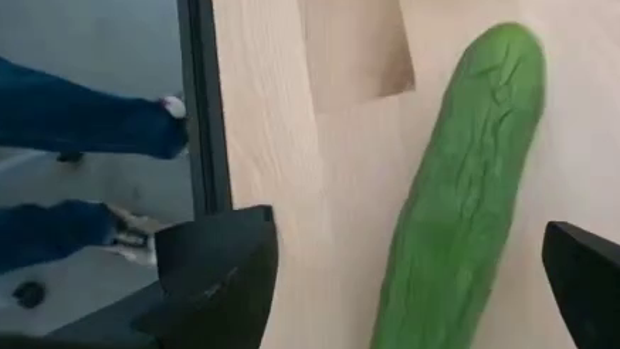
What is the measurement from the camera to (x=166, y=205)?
1237mm

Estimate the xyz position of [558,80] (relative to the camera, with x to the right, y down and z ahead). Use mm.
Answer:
(99, -38, 171)

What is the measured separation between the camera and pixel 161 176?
1.256m

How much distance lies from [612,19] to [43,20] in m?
1.648

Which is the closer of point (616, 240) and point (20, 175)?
point (616, 240)

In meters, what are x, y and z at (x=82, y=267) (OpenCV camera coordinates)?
(-0.585, 0.241, 1.274)

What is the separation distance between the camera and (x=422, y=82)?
7.51 inches

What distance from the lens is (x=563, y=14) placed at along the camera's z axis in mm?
173

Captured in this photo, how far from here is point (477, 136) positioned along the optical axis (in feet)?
0.486

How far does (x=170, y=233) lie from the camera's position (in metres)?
0.217

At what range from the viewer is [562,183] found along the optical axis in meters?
0.165

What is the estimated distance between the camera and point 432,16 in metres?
0.193

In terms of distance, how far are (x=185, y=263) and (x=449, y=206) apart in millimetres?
121

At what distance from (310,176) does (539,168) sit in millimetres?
95

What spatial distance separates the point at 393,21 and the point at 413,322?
0.418 ft

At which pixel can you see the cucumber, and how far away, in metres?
(456, 216), 0.147 metres

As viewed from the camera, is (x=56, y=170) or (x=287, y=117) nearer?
(x=287, y=117)

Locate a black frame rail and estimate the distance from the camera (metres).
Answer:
(195, 46), 0.238 metres

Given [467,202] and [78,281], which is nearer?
[467,202]
